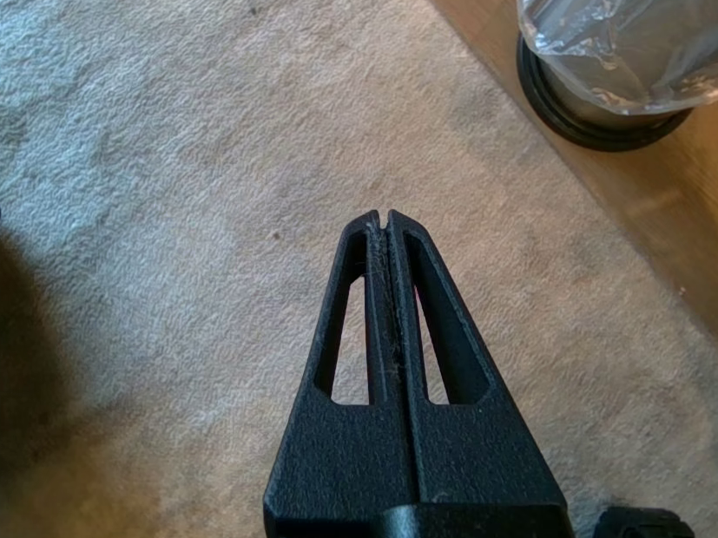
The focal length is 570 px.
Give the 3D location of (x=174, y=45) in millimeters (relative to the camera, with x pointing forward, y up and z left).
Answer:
(681, 273, 227)

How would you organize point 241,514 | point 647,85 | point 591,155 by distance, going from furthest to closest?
point 591,155, point 241,514, point 647,85

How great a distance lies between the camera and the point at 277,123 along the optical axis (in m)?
0.680

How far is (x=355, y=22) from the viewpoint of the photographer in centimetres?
69.9

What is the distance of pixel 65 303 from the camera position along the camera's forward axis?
0.643 m

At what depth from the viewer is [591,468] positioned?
2.185ft

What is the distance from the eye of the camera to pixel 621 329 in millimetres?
684

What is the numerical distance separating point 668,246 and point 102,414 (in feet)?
2.281

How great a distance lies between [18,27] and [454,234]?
587mm

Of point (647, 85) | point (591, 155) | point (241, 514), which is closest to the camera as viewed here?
point (647, 85)

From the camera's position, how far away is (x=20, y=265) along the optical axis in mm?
643

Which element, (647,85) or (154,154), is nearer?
(647,85)

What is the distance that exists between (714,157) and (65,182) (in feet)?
2.587

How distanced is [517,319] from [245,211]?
13.55 inches

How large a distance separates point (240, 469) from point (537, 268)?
41.7 cm

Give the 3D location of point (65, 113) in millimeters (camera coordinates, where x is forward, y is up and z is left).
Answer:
(664, 187, 354)

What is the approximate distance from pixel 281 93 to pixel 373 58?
0.121 meters

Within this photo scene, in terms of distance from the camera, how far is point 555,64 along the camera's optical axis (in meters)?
0.520

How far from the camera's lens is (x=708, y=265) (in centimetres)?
70.0

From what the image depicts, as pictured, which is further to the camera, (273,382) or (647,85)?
(273,382)

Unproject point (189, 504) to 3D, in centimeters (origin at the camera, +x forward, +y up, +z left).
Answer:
(63.0, -26.5, 19.1)

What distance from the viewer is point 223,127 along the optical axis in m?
0.675
